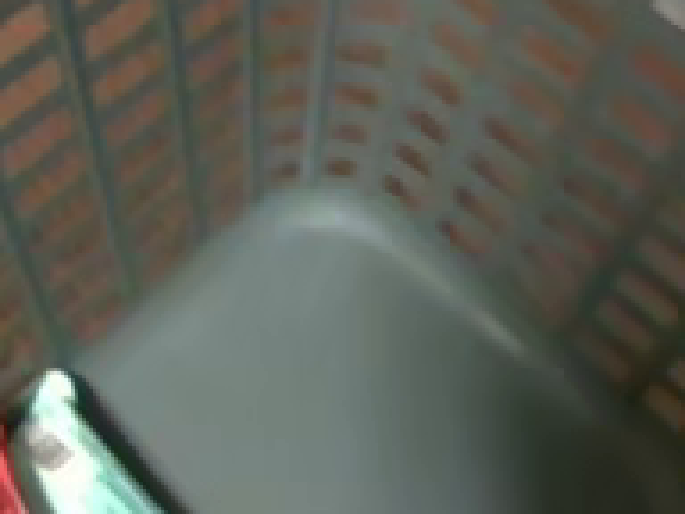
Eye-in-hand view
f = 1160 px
Pixel <369, 397> has a depth from the camera of 18.3in.
The actual distance between pixel <369, 397> and pixel <176, 223> is close to 4.1in.
Pixel <287, 262> sits 19.3in from the camera.
The camera's distance to pixel <258, 119> comes out to 17.4in.
The actual distance between pixel <144, 451> and pixel <258, 119> is close to 5.3in.
